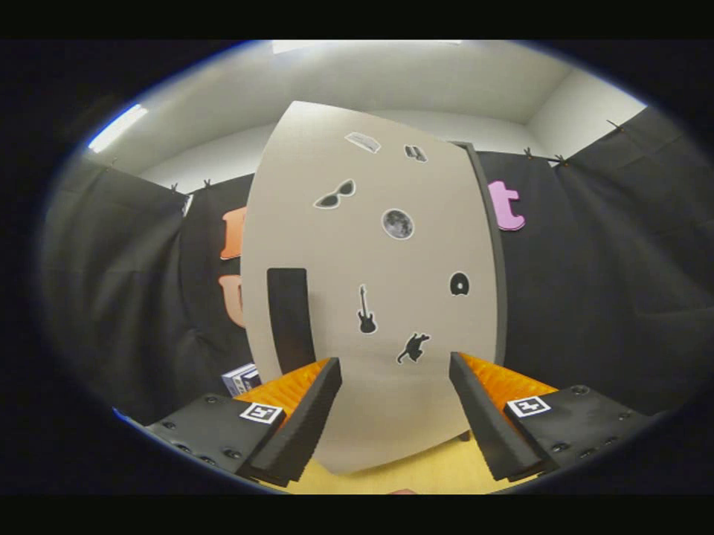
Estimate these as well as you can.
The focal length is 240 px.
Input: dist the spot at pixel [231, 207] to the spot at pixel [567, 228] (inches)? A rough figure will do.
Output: about 67in
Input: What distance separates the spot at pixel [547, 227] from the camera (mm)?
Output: about 834mm
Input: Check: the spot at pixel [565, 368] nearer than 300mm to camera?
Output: no
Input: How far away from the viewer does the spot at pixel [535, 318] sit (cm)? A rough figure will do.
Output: about 80cm
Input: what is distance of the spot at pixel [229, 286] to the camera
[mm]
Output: about 1098mm
